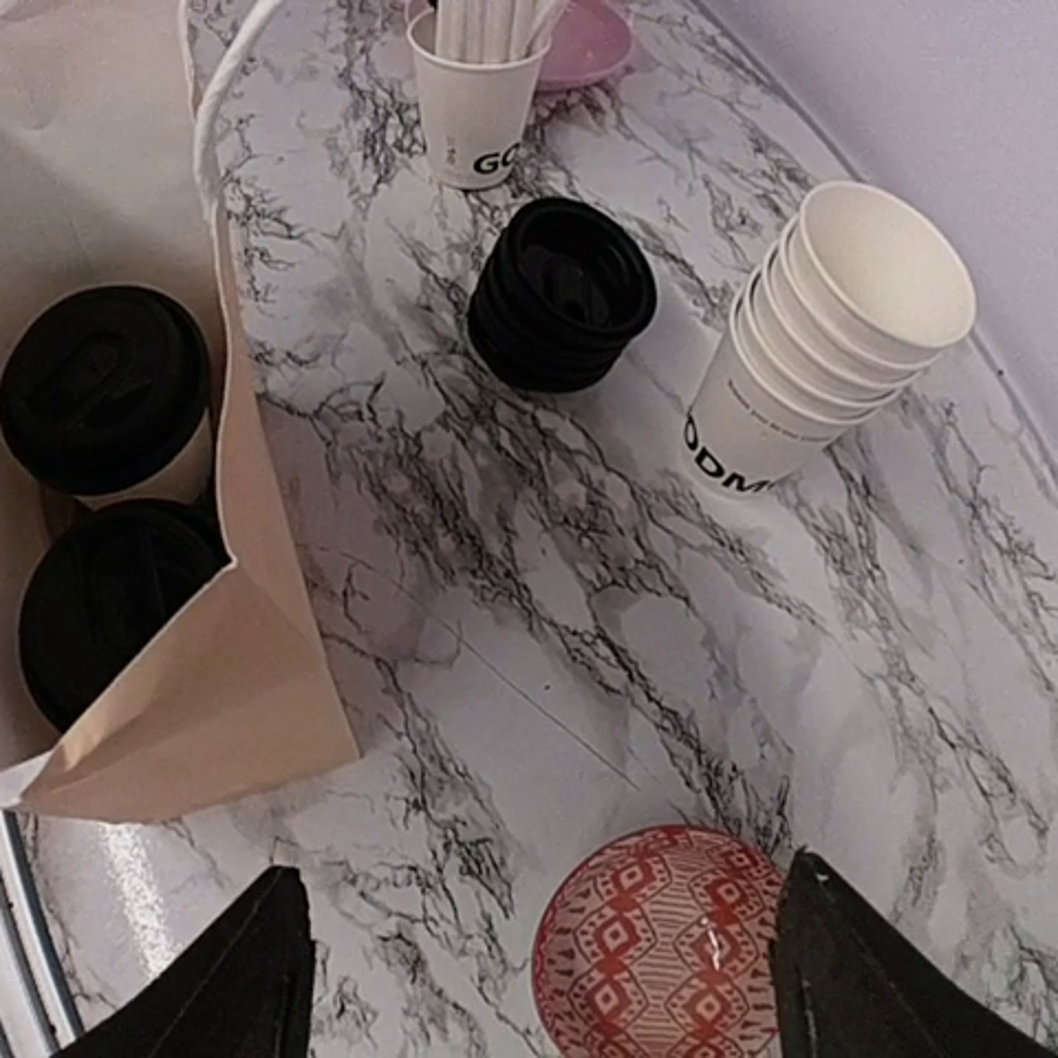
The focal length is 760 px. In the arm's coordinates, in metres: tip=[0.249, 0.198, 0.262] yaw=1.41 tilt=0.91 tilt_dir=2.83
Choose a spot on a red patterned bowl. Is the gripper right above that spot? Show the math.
Red patterned bowl: at (651, 959)
Spot straight below the gripper: (435, 871)
Gap right in the picture ≈ 0.097 m
Gap up in the picture ≈ -0.045 m
Picture right, in the arm's axes = (cos(yaw), sin(yaw)) = (cos(1.41), sin(1.41)) = (0.160, 0.987)
Picture up, in the arm's axes = (-sin(yaw), cos(yaw)) = (-0.987, 0.160)
Move = gap right × picture right + gap up × picture up = 0.097 × (0.160, 0.987) + (-0.045) × (-0.987, 0.160) = (0.060, 0.089) m
Target = tip + move = (0.249, 0.198) + (0.060, 0.089) = (0.309, 0.287) m
Distance to move = √(0.060² + 0.089²) = 0.107 m
Lined up (within 0.02 m)? 0.107 ≥ 0.02, so no
